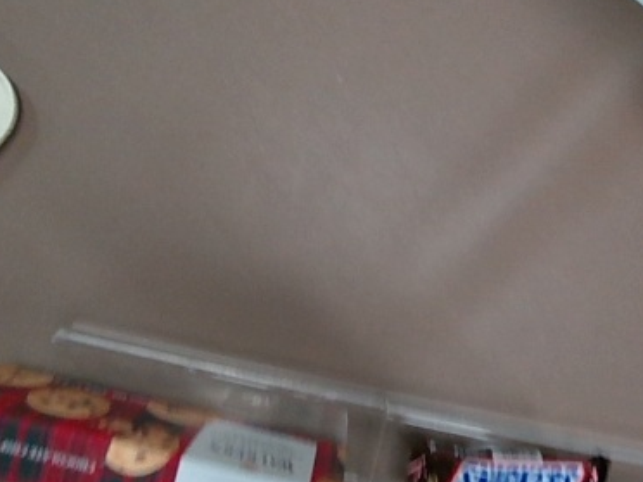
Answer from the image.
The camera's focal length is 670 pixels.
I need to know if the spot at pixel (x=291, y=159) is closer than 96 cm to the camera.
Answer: Yep.
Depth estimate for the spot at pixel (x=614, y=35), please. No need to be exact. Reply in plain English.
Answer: It's 49 cm away.
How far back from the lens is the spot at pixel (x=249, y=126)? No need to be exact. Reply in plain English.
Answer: 49 cm, roughly.
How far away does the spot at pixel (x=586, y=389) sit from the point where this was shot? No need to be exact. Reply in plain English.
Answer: Approximately 48 cm.
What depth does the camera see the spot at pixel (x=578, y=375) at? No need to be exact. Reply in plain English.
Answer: Looks like 48 cm.
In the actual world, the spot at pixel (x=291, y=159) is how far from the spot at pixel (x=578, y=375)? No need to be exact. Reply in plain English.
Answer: 27 cm
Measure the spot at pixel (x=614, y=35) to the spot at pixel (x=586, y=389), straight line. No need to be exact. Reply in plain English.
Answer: About 27 cm.
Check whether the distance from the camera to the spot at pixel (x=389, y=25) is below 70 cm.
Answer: Yep.
